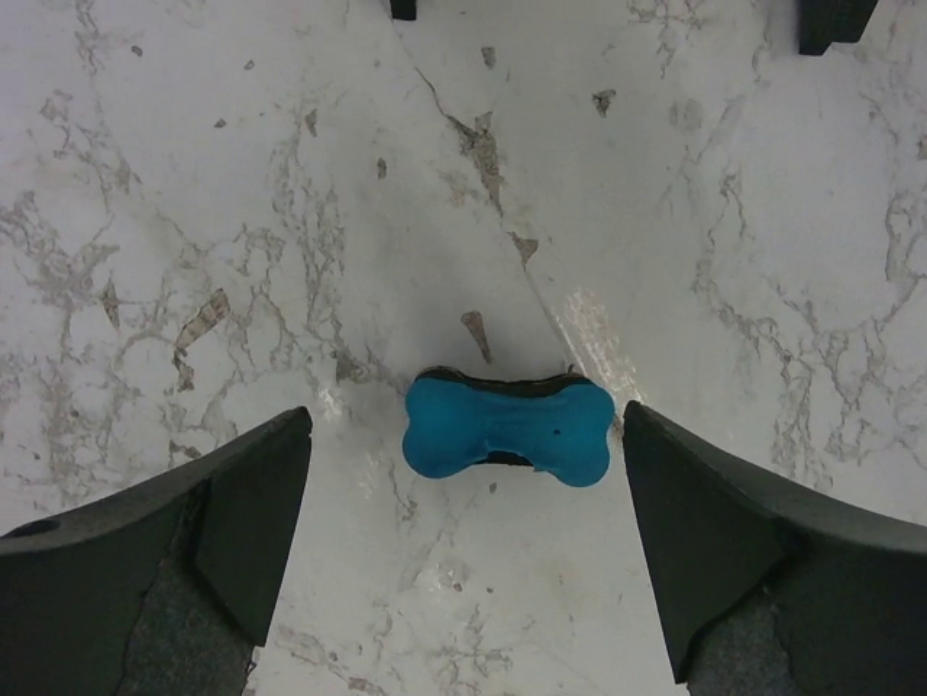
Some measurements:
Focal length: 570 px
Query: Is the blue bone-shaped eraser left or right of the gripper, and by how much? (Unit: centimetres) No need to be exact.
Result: 3 centimeters right.
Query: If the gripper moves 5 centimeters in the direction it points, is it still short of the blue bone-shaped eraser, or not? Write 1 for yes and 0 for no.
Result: 0
